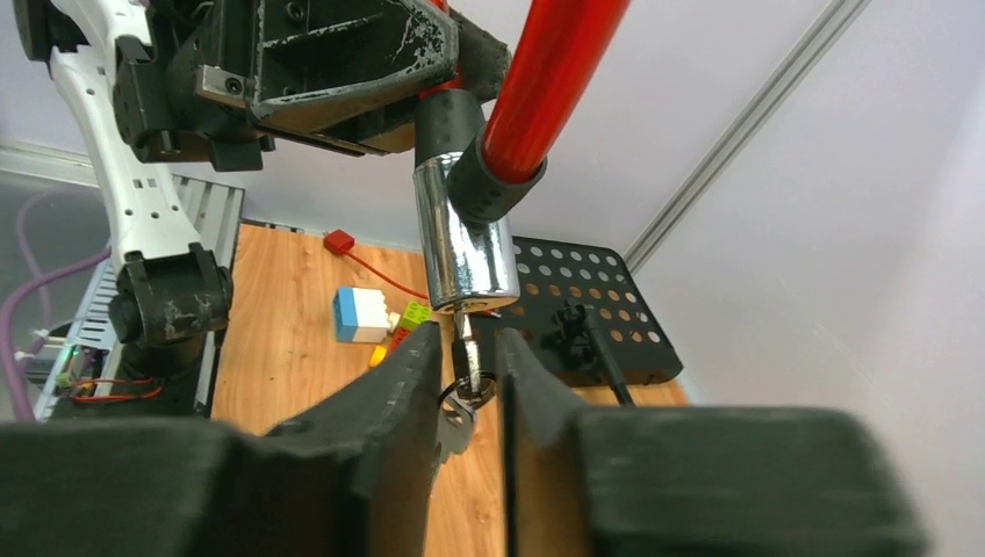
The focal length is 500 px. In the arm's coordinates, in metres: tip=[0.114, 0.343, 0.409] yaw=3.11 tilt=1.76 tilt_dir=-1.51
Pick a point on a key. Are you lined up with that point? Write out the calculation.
Key: pixel (468, 349)
Spot straight below the gripper: (467, 335)
Gap right in the picture ~ -0.003 m
Gap up in the picture ~ -0.017 m
Picture right, in the arm's axes = (cos(yaw), sin(yaw)) = (cos(3.11), sin(3.11)) = (-1.000, 0.032)
Picture up, in the arm's axes = (-sin(yaw), cos(yaw)) = (-0.032, -1.000)
Move = gap right * picture right + gap up * picture up = -0.003 * (-1.000, 0.032) + (-0.017) * (-0.032, -1.000) = (0.004, 0.017) m
New position = tip + move = (0.114, 0.343) + (0.004, 0.017) = (0.118, 0.360) m
Length of the move = sqrt(0.004**2 + 0.017**2) = 0.017 m
Lined up (within 0.02 m)? 0.017 < 0.02, so yes
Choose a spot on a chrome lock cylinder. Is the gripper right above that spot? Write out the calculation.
Chrome lock cylinder: pixel (465, 232)
Spot straight below the gripper: (467, 335)
Gap right in the picture ~ -0.016 m
Gap up in the picture ~ -0.003 m
Picture right, in the arm's axes = (cos(yaw), sin(yaw)) = (cos(3.11), sin(3.11)) = (-1.000, 0.032)
Picture up, in the arm's axes = (-sin(yaw), cos(yaw)) = (-0.032, -1.000)
Move = gap right * picture right + gap up * picture up = -0.016 * (-1.000, 0.032) + (-0.003) * (-0.032, -1.000) = (0.016, 0.002) m
New position = tip + move = (0.114, 0.343) + (0.016, 0.002) = (0.130, 0.345) m
Length of the move = sqrt(0.016**2 + 0.002**2) = 0.016 m
Lined up (within 0.02 m)? 0.016 < 0.02, so yes
